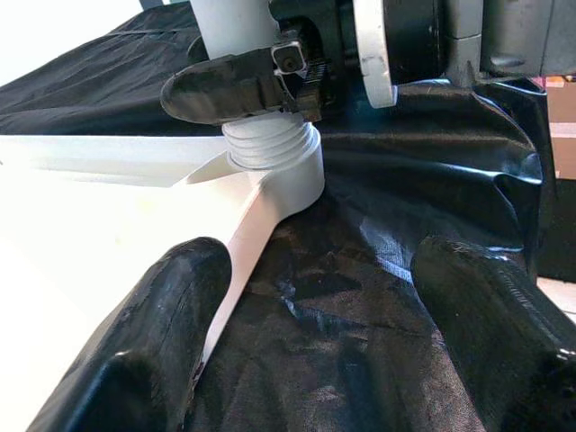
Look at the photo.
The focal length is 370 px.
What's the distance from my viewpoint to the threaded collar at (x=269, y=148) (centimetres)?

Around 18.3 centimetres

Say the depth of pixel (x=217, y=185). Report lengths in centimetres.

Around 18.5 centimetres

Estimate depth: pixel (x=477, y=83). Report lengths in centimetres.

Around 13.4 centimetres

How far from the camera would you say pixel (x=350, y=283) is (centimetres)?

Around 16.7 centimetres

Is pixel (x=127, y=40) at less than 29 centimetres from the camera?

No

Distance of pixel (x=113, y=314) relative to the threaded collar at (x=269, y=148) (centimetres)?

Around 13.1 centimetres

